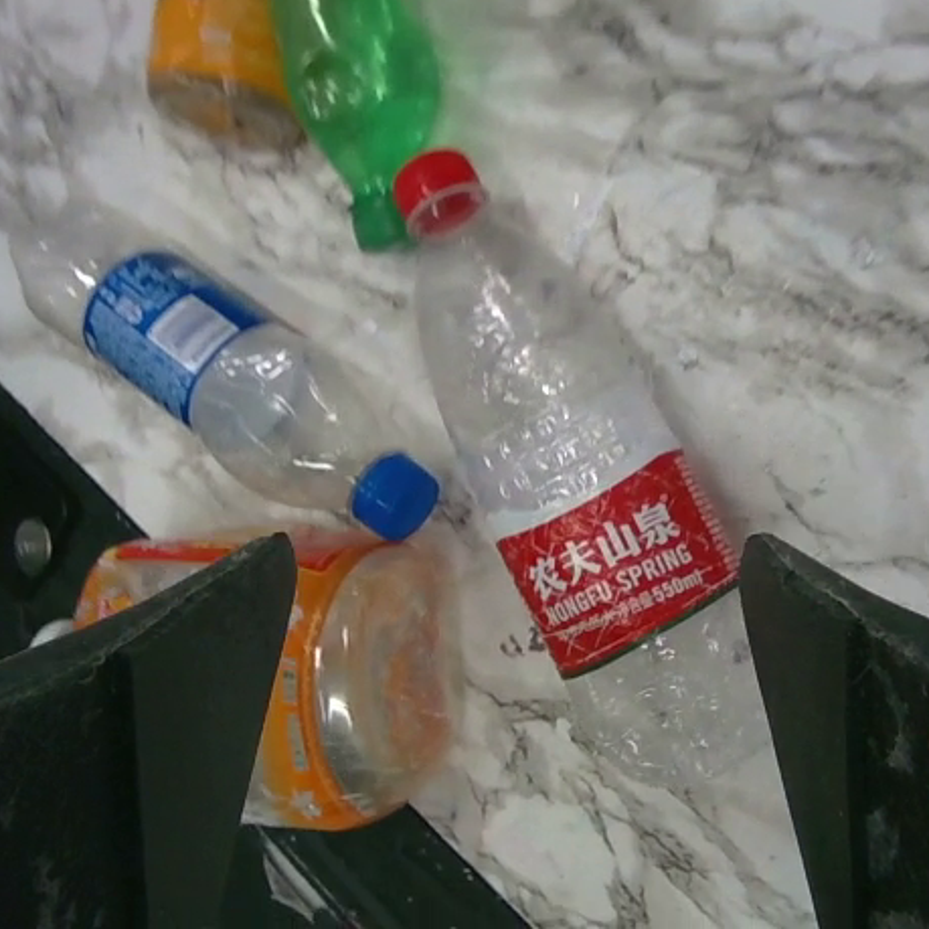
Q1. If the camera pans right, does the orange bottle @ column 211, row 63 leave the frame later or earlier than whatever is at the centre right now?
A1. Earlier.

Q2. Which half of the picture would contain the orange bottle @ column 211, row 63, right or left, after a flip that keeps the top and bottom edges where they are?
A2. Right.

